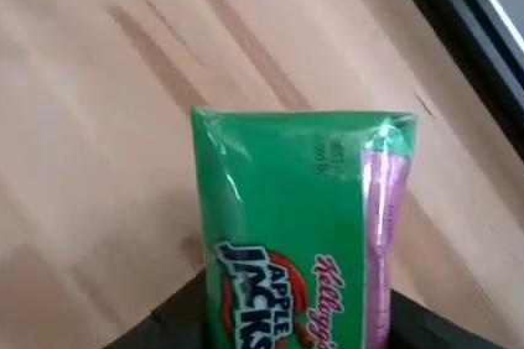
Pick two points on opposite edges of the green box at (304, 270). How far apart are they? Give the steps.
True size ≈ 3.2 cm
Edge pixels: (207, 270), (388, 270)
Apparent size = 388 - 207 = 181 px
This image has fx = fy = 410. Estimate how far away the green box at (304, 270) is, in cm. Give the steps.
Depth = focal length × true size / apparent size = 410 × 3.2 / 181 = 7.2 cm
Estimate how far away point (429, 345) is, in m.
0.062
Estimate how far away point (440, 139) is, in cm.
22.4
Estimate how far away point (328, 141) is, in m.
0.068
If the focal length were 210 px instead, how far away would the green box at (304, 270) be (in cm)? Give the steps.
Depth = focal length × true size / apparent size = 210 × 3.2 / 181 = 3.7 cm
